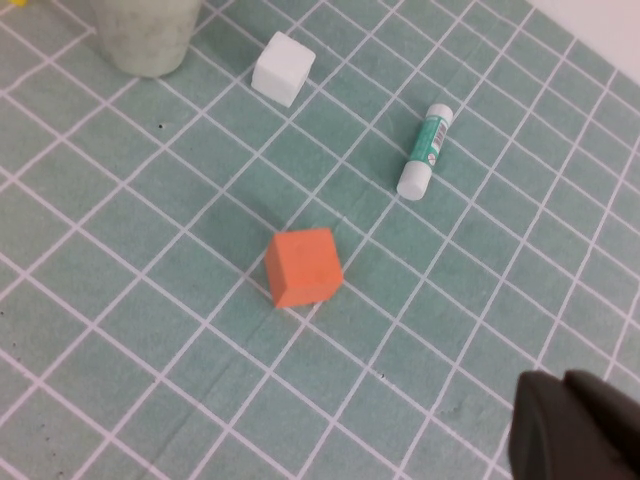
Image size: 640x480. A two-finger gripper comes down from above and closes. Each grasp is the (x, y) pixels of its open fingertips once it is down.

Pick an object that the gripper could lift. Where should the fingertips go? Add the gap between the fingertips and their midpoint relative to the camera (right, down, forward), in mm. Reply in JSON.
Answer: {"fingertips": [[246, 59], [312, 96]], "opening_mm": 56, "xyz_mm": [-25, -129, 457]}

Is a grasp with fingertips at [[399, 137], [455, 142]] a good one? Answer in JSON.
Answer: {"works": true}

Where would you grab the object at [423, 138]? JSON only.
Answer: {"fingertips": [[398, 141], [444, 166]]}

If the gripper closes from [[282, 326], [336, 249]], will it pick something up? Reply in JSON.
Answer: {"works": true}

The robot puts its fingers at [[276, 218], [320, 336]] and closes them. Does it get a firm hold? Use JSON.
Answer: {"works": true}

